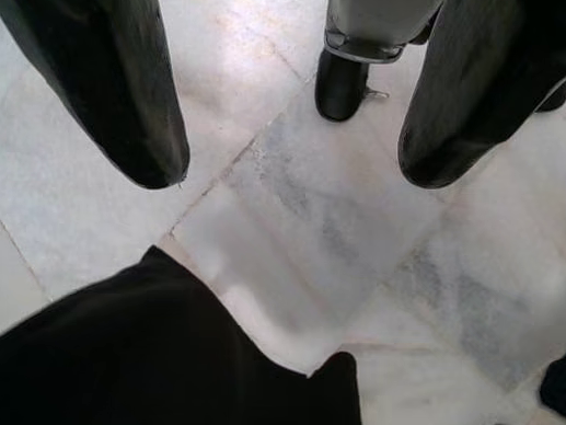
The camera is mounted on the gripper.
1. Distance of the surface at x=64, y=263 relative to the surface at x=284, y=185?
About 34.6 centimetres
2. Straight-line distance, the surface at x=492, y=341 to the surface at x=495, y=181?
About 22.6 centimetres
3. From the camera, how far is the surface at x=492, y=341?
About 61.5 centimetres
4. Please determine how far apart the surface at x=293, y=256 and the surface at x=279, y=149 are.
About 15.2 centimetres
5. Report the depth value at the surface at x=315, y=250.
About 61.7 centimetres
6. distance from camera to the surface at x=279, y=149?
About 61.1 centimetres
